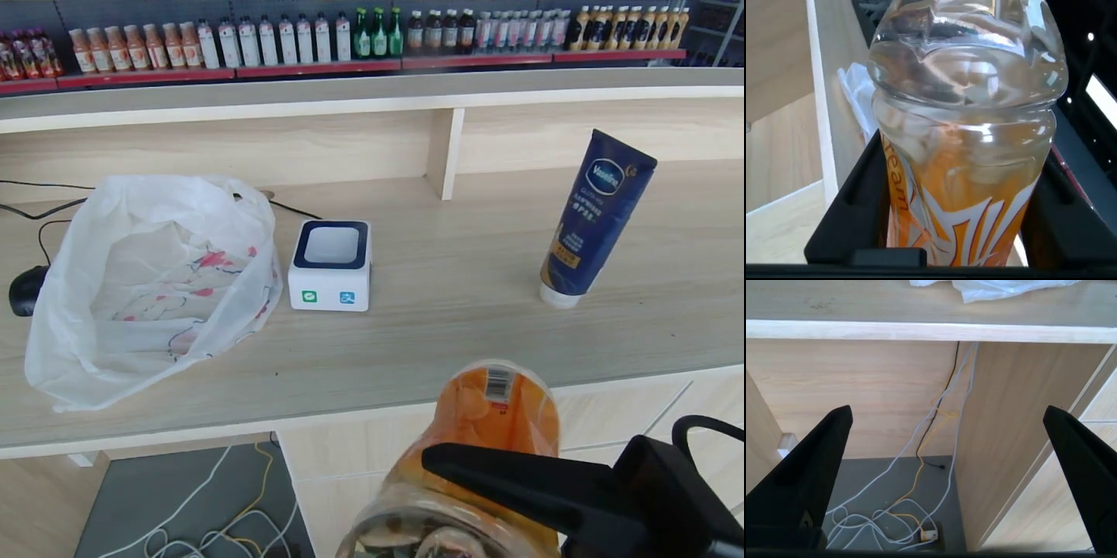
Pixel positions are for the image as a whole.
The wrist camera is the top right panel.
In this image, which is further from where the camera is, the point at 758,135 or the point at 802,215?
the point at 758,135

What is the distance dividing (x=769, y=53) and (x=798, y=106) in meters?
0.31

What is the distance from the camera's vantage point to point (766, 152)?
47.69 inches

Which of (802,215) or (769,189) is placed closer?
(802,215)

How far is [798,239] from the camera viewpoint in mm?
239

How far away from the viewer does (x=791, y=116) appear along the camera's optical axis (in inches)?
49.24

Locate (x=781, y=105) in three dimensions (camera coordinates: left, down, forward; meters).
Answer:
(0.727, -0.162, 1.209)

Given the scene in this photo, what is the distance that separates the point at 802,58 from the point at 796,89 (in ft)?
0.59

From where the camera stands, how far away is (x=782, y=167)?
1139mm

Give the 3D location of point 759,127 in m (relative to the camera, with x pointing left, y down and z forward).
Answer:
(0.871, -0.056, 1.265)

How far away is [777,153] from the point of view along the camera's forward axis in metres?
1.19

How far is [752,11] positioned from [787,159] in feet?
2.00

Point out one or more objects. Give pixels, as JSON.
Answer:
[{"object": "bottle", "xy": [964, 153]}]

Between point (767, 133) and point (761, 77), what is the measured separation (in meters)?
0.32

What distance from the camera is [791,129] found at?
1222 millimetres

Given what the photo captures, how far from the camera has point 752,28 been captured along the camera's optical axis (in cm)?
90.7

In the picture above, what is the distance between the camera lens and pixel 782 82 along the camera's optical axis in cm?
111.3
